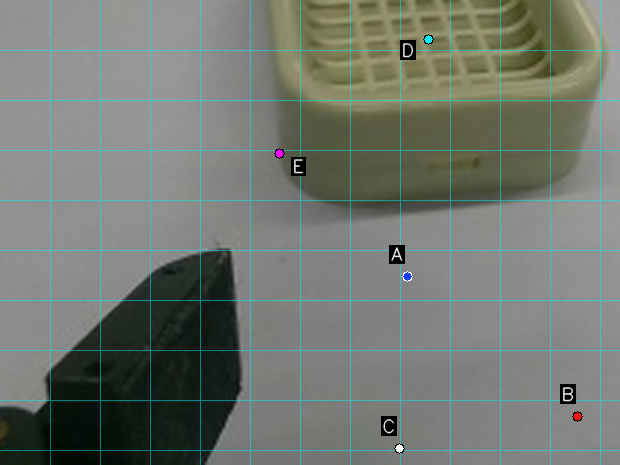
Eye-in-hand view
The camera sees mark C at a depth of 5.2 inches.
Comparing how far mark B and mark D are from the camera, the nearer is mark B.
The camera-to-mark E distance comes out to 7.2 inches.
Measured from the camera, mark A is 6.2 inches away.
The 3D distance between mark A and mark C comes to 1.7 inches.
